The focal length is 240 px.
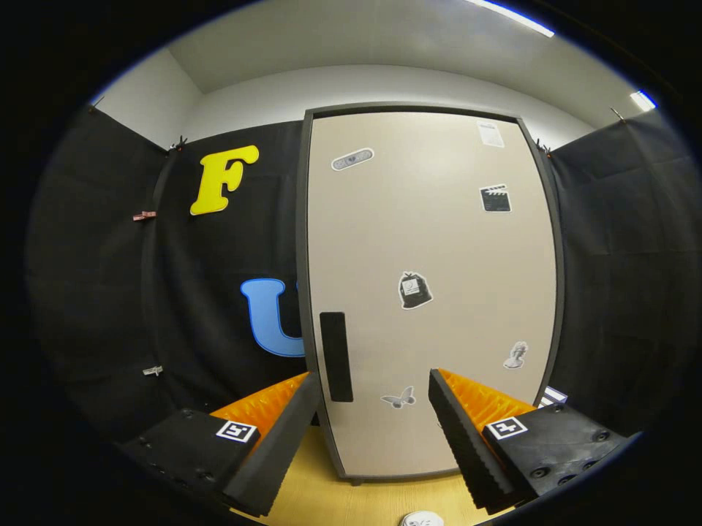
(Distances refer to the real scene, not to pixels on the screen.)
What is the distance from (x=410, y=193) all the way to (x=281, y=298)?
503 millimetres

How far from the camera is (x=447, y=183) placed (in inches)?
10.56

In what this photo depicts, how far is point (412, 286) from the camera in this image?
27.0cm

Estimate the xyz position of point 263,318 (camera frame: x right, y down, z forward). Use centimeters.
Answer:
(-25.2, 17.6, 63.5)

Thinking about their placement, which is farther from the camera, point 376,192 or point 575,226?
point 575,226

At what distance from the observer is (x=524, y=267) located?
0.806 feet

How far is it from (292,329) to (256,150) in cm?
68.1

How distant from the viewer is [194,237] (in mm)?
663

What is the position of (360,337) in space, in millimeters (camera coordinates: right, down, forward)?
(10, 103, 276)

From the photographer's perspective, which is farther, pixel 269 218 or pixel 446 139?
pixel 269 218

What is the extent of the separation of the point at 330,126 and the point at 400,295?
11.45 inches

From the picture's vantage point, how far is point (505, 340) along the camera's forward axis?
246 mm

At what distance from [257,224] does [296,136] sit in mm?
378

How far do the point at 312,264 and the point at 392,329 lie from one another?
0.132 meters

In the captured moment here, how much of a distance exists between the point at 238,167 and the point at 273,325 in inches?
23.56

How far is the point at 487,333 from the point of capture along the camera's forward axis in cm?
25.1

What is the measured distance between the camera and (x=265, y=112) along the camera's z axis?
2.515 feet

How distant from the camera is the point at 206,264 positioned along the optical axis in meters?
0.656

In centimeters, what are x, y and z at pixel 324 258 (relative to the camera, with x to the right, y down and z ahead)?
(-3.2, -0.7, 28.7)

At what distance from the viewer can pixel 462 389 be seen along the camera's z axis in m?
0.103

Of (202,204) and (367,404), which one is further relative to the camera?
(202,204)
